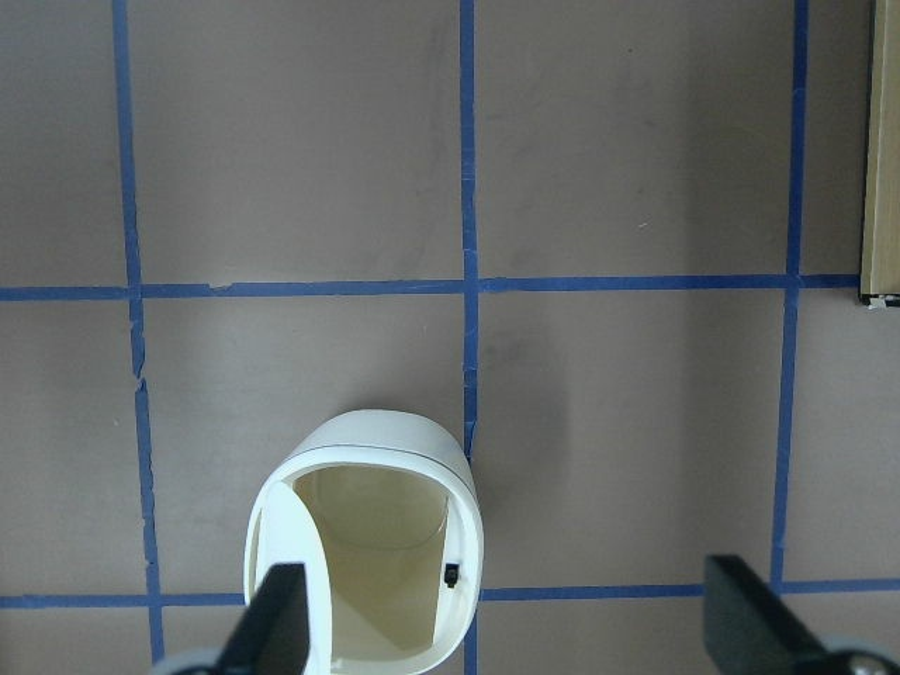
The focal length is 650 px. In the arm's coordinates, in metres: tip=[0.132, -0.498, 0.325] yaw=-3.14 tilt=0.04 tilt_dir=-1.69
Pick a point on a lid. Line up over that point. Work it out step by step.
Lid: pixel (288, 535)
Where the gripper would land: (469, 392)
Error right in the picture: about -0.094 m
Error up in the picture: about -0.048 m
Picture right, in the arm's axes = (cos(yaw), sin(yaw)) = (cos(-3.14), sin(-3.14)) = (-1.000, -0.002)
Picture up, in the arm's axes = (-sin(yaw), cos(yaw)) = (0.002, -1.000)
Move = error right * picture right + error up * picture up = -0.094 * (-1.000, -0.002) + (-0.048) * (0.002, -1.000) = (0.094, 0.048) m
Target = tip + move = (0.132, -0.498) + (0.094, 0.048) = (0.226, -0.450) m
Distance to move = sqrt(0.094^2 + 0.048^2) = 0.106 m
Lined up before the move (within 0.02 m)? 0.106 >= 0.02, so no
